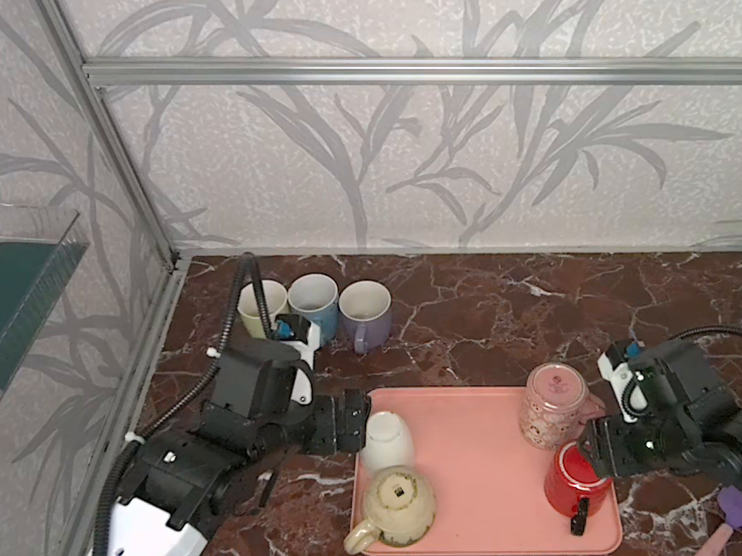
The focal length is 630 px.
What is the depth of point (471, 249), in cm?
127.3
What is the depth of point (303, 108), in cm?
103.5
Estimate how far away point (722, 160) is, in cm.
113.3
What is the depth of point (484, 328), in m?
1.128
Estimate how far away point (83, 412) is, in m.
1.006
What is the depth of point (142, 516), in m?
0.464
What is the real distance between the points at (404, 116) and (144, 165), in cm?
47.6
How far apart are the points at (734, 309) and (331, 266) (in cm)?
76.5
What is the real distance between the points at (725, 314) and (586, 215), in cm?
31.7
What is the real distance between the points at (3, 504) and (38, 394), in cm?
15.4
